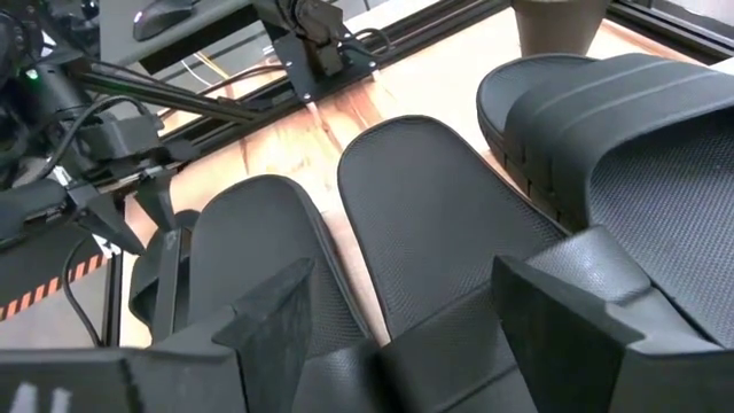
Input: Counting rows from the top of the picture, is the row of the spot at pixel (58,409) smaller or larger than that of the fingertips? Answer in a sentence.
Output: The row number is larger for the spot at pixel (58,409).
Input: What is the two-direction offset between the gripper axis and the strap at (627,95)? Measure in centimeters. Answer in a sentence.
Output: The sideways and vertical offset from the gripper's axis to the strap at (627,95) is 10.0 centimeters to the right and 4.5 centimeters up.
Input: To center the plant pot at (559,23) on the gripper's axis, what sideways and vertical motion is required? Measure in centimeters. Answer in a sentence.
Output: In gripper coordinates, pointing the fingers straight at the plant pot at (559,23) calls for a shift of 19.9 centimeters to the right and 10.4 centimeters up.
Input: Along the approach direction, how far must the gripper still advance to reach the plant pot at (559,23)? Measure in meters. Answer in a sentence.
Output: Along the tool axis, the plant pot at (559,23) sits beyond the tool tip by 0.370 meters.
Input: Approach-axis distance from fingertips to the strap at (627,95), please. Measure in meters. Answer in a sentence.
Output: The axial distance from the jaws to the strap at (627,95) is 0.071 meters.
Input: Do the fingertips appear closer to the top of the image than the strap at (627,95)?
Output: No.
